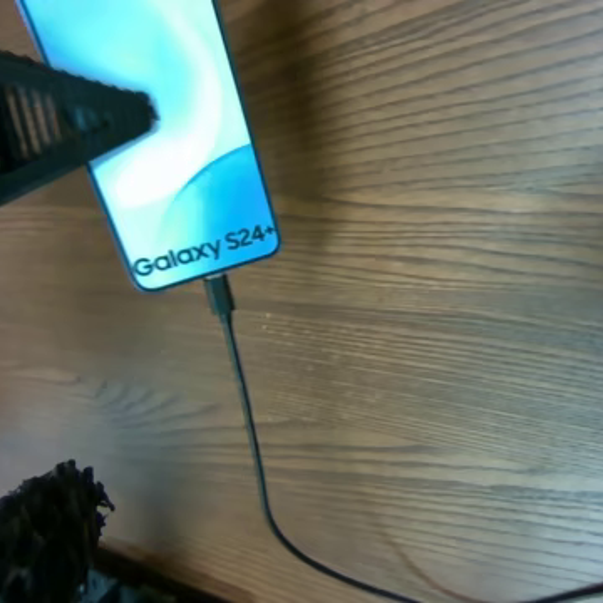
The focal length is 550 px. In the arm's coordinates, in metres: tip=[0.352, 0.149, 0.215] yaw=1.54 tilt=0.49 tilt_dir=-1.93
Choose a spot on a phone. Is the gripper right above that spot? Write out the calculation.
Phone: pixel (180, 183)
Going straight down, the gripper lands at: (562, 262)
Gap right in the image ~ -0.156 m
Gap up in the image ~ 0.042 m
Image right, in the arm's axes = (cos(yaw), sin(yaw)) = (cos(1.54), sin(1.54)) = (0.031, 1.000)
Image up, in the arm's axes = (-sin(yaw), cos(yaw)) = (-1.000, 0.031)
Move = gap right * image right + gap up * image up = -0.156 * (0.031, 1.000) + 0.042 * (-1.000, 0.031) = (-0.047, -0.155) m
New position = tip + move = (0.352, 0.149) + (-0.047, -0.155) = (0.305, -0.006) m
Distance to move = sqrt((-0.047)**2 + (-0.155)**2) = 0.162 m
Lined up (within 0.02 m)? 0.162 >= 0.02, so no
